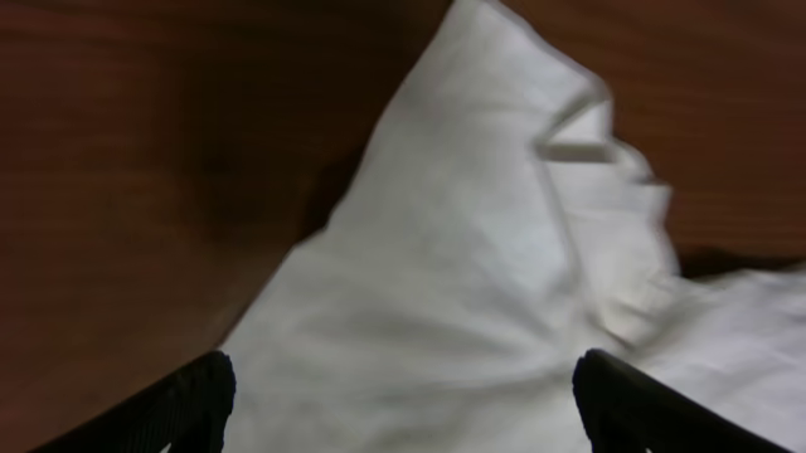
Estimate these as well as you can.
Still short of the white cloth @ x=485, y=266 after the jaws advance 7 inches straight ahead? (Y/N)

N

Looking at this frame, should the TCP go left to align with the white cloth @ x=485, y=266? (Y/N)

N

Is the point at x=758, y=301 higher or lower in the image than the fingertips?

higher

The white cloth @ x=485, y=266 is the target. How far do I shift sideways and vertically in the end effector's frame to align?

right 1.5 inches, down 1.1 inches

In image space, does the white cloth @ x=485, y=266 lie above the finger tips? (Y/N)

Y

